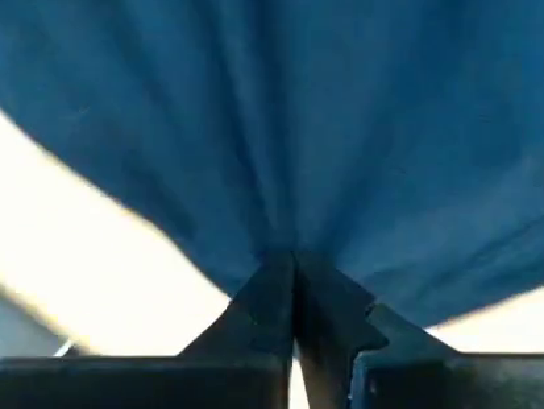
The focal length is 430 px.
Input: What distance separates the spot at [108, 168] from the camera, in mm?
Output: 152 millimeters
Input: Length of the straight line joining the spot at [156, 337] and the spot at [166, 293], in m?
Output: 0.040 meters
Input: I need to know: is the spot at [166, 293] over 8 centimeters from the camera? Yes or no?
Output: yes
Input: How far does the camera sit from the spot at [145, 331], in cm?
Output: 20.9 centimeters
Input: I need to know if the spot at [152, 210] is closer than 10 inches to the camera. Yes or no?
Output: yes
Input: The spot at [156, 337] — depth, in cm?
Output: 20.9 centimeters
